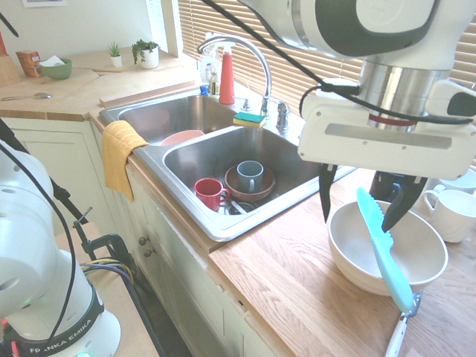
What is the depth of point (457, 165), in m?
0.337
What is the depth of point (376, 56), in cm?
30.0
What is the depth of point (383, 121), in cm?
32.4
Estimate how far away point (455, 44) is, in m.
0.279
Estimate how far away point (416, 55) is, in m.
0.278
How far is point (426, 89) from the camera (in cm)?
28.9
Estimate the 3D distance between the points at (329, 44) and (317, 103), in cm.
9.7
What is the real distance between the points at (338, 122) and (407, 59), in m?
0.094
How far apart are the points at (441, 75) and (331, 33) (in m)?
0.127
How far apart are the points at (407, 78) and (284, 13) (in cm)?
13.9
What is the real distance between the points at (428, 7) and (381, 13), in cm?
4.1
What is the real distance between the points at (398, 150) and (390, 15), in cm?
16.1
